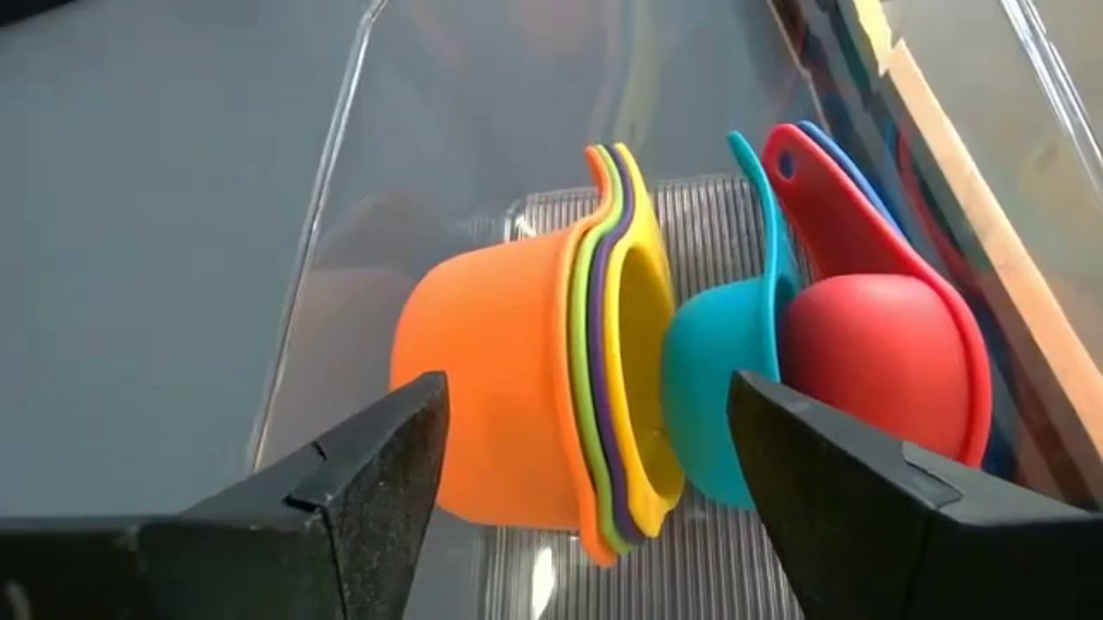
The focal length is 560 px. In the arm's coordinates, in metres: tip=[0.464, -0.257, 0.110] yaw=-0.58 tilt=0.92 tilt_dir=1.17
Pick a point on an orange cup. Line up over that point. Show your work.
Orange cup: at (492, 396)
Where the gripper would land: (604, 402)
Gap right in the picture ≈ -0.024 m
Gap up in the picture ≈ 0.004 m
Picture right, in the arm's axes = (cos(yaw), sin(yaw)) = (cos(-0.58), sin(-0.58)) = (0.836, -0.548)
Picture up, in the arm's axes = (-sin(yaw), cos(yaw)) = (0.548, 0.836)
Move = gap right × picture right + gap up × picture up = -0.024 × (0.836, -0.548) + 0.004 × (0.548, 0.836) = (-0.018, 0.016) m
New position = tip + move = (0.464, -0.257) + (-0.018, 0.016) = (0.446, -0.241) m
Distance to move = √((-0.018)² + 0.016²) = 0.024 m
Lined up before the move (within 0.02 m)? 0.024 ≥ 0.02, so no
